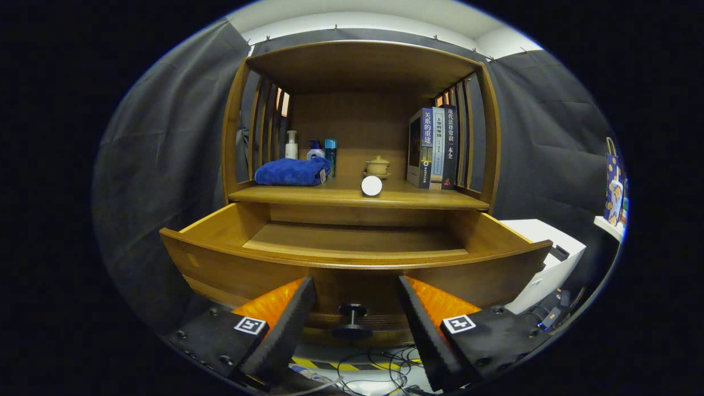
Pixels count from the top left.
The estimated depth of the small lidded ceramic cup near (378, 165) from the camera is 0.565 m.
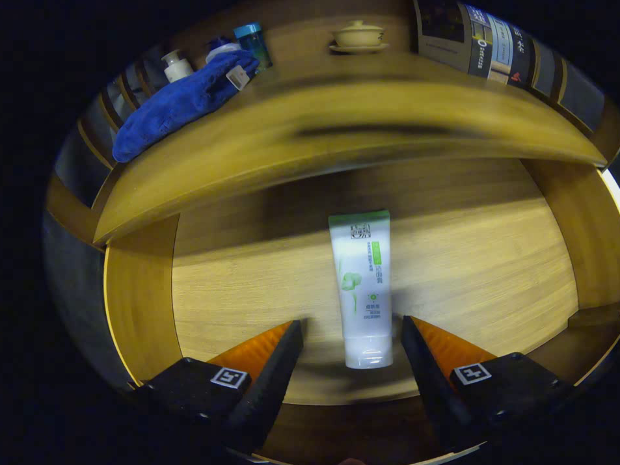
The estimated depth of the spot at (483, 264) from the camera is 0.136 m.
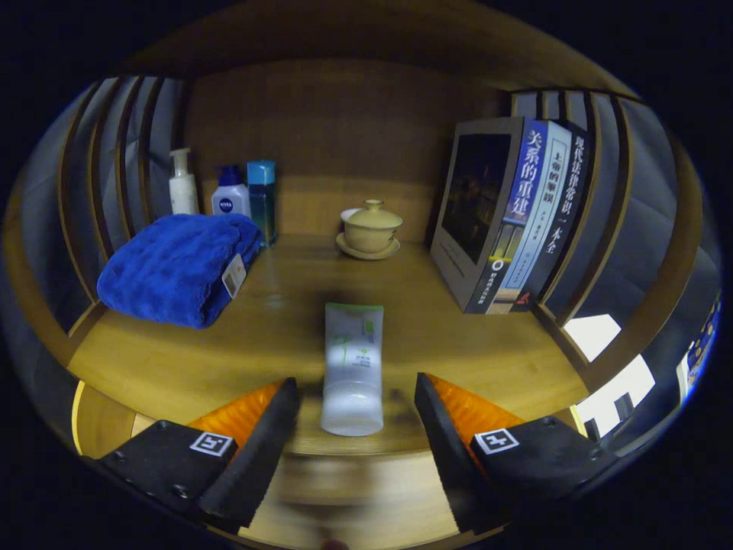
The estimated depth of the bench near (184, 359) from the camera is 0.149 m.
